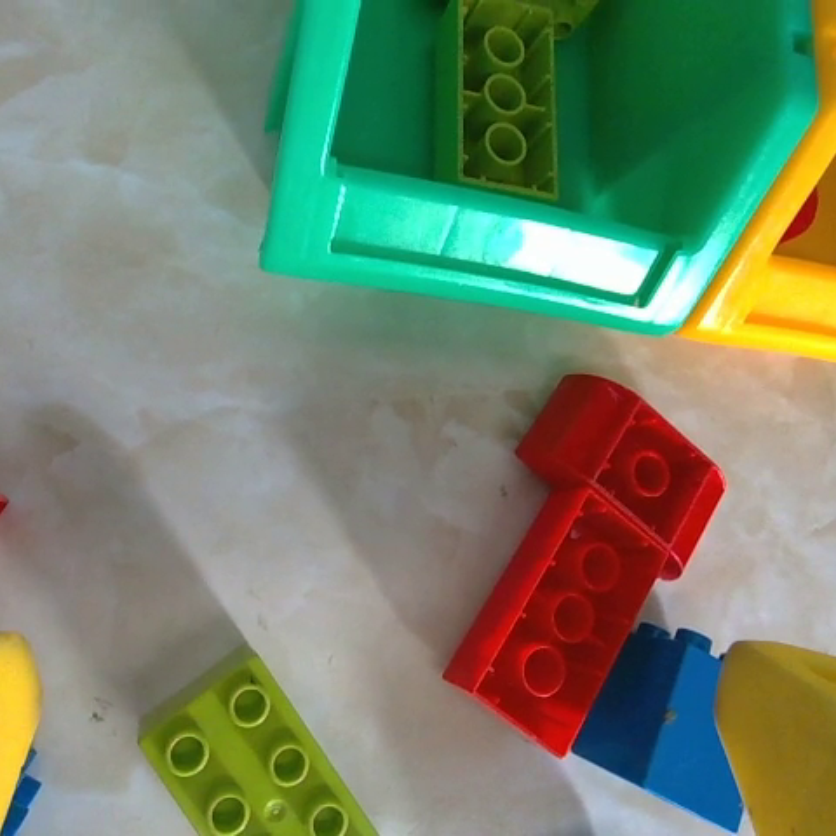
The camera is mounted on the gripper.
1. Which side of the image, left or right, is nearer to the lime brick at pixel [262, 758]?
left
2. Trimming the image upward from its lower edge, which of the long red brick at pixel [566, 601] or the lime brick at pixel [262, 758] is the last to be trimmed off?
the long red brick
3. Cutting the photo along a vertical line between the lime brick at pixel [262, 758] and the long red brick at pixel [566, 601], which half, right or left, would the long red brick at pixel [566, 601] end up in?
right
